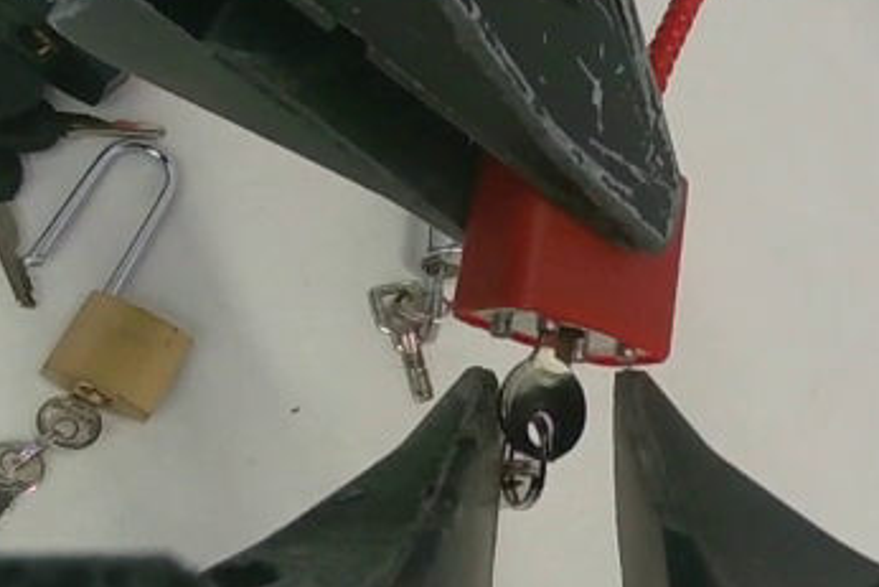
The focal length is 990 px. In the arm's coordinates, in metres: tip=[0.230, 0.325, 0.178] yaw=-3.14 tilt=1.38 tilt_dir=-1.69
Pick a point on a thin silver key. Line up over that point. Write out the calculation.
Thin silver key: pixel (402, 316)
Spot straight below the gripper: (558, 390)
Offset right in the picture ≈ 0.038 m (as if seen from straight overhead; perspective puts the point's pixel left of the landing spot)
Offset up in the picture ≈ 0.082 m
Picture right, in the arm's axes = (cos(yaw), sin(yaw)) = (cos(-3.14), sin(-3.14)) = (-1.000, -0.002)
Picture up, in the arm's axes = (-sin(yaw), cos(yaw)) = (0.002, -1.000)
Move = offset right × picture right + offset up × picture up = 0.038 × (-1.000, -0.002) + 0.082 × (0.002, -1.000) = (-0.038, -0.082) m
Target = tip + move = (0.230, 0.325) + (-0.038, -0.082) = (0.192, 0.243) m
Length of the move = √((-0.038)² + (-0.082)²) = 0.090 m
Lined up before moving (within 0.02 m)? 0.090 ≥ 0.02, so no
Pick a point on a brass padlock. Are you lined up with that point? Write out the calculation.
Brass padlock: pixel (120, 357)
Spot straight below the gripper: (558, 390)
Offset right in the picture ≈ -0.044 m
Offset up in the picture ≈ 0.047 m
Picture right, in the arm's axes = (cos(yaw), sin(yaw)) = (cos(-3.14), sin(-3.14)) = (-1.000, -0.002)
Picture up, in the arm's axes = (-sin(yaw), cos(yaw)) = (0.002, -1.000)
Move = offset right × picture right + offset up × picture up = -0.044 × (-1.000, -0.002) + 0.047 × (0.002, -1.000) = (0.044, -0.047) m
Target = tip + move = (0.230, 0.325) + (0.044, -0.047) = (0.274, 0.278) m
Length of the move = √(0.044² + (-0.047)²) = 0.064 m
Lined up (within 0.02 m)? 0.064 ≥ 0.02, so no
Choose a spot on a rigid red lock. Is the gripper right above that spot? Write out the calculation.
Rigid red lock: pixel (539, 273)
Spot straight below the gripper: (558, 390)
Offset right in the picture ≈ -0.013 m
Offset up in the picture ≈ 0.009 m
Picture right, in the arm's axes = (cos(yaw), sin(yaw)) = (cos(-3.14), sin(-3.14)) = (-1.000, -0.002)
Picture up, in the arm's axes = (-sin(yaw), cos(yaw)) = (0.002, -1.000)
Move = offset right × picture right + offset up × picture up = -0.013 × (-1.000, -0.002) + 0.009 × (0.002, -1.000) = (0.013, -0.009) m
Target = tip + move = (0.230, 0.325) + (0.013, -0.009) = (0.243, 0.316) m
Length of the move = √(0.013² + (-0.009)²) = 0.016 m
Lined up (within 0.02 m)? 0.016 < 0.02, so yes
